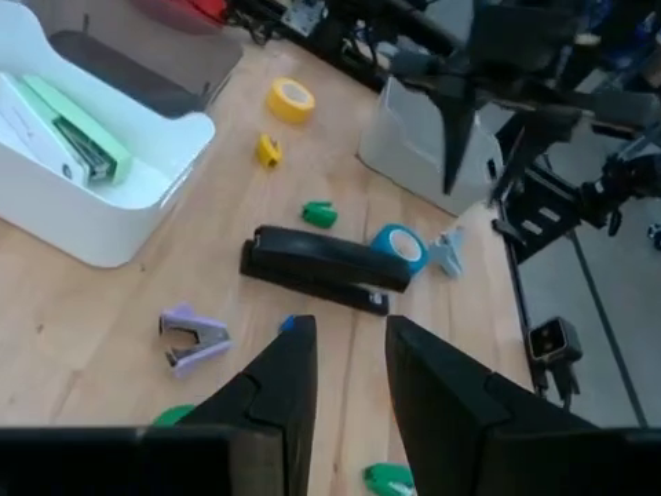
The yellow tape roll at (291, 98) measures 2 inches across.
Between the yellow tape roll at (291, 98) and the long black stapler, the one lying at greater depth is the yellow tape roll.
